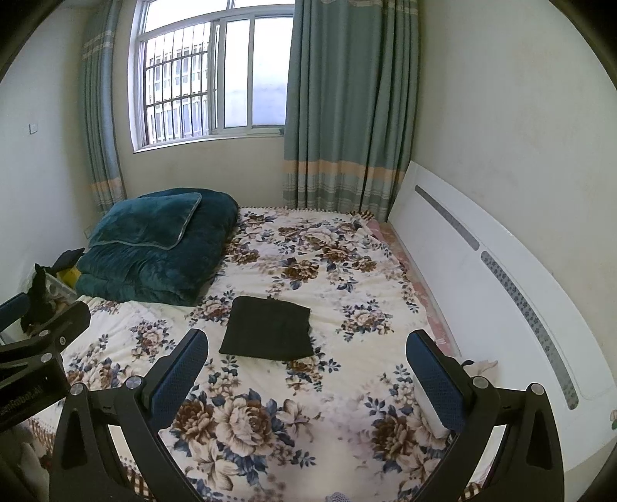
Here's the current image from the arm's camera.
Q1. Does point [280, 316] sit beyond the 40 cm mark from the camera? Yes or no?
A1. yes

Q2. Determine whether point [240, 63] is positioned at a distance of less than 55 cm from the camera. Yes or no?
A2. no

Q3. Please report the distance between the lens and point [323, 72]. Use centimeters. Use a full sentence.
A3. In camera coordinates, point [323, 72] has a depth of 119.6 cm.

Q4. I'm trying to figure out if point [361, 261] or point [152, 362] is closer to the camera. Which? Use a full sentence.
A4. Of point [361, 261] and point [152, 362], the shallower in depth is point [152, 362].

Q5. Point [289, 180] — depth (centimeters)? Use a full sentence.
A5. Measured from the camera, point [289, 180] is 163.6 cm away.

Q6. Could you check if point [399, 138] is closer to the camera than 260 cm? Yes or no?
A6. yes

